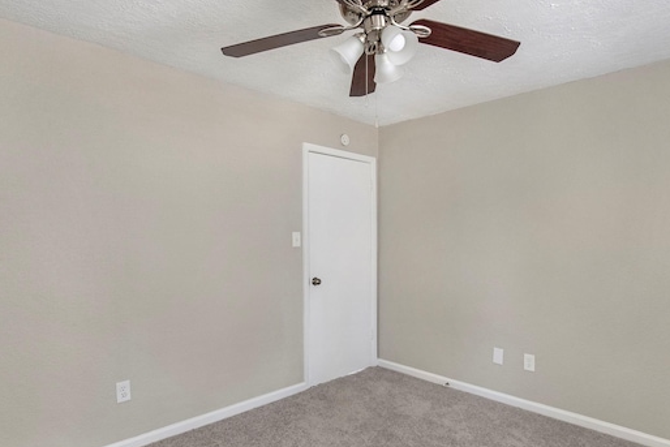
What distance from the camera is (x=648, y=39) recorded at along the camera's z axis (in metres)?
2.10

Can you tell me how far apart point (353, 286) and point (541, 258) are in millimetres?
1522

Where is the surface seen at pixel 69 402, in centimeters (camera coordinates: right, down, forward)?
(-140, 95, 207)

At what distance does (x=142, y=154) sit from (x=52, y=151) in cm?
44

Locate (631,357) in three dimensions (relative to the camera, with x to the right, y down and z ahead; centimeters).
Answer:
(180, 82, 242)

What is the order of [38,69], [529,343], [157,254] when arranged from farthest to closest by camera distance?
[529,343] → [157,254] → [38,69]

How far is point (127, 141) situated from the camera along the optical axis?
7.56 ft

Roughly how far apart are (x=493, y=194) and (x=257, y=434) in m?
2.35

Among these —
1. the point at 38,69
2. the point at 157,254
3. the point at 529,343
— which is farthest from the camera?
the point at 529,343

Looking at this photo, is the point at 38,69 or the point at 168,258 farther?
the point at 168,258

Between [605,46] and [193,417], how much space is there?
3.23 m

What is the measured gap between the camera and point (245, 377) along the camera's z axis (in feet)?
9.18

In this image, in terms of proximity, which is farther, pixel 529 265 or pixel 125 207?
pixel 529 265

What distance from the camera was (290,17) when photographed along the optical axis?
6.17ft

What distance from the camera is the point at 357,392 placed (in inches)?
122

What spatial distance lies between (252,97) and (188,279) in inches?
53.3

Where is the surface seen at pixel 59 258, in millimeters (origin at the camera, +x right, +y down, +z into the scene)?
(-1431, 184, 2057)

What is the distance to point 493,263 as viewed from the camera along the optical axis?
9.94ft

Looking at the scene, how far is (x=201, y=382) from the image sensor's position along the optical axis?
8.44ft

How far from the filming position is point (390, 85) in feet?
8.93

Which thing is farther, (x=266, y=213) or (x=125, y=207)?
(x=266, y=213)

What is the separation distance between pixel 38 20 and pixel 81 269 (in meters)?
1.23

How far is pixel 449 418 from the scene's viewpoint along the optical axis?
268 cm
